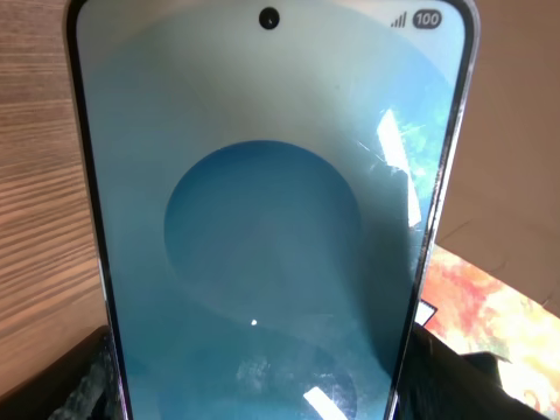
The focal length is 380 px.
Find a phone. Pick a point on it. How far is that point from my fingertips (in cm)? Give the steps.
Where the fingertips would meet: at (255, 344), depth ≈ 9.5 cm
Phone: at (270, 110), depth ≈ 7.3 cm
Forward = object depth − fingertip depth = 7.3 − 9.5 = -2.2 cm
Right of the fingertips ≈ 0.3 cm
Down from the fingertips ≈ -5.3 cm
Total distance = √(forward² + right² + down²) = √((-2.2)² + 0.3² + (-5.3)²) = 5.7 cm
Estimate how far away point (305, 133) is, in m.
0.074
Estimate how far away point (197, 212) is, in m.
0.080
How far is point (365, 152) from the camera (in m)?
0.075
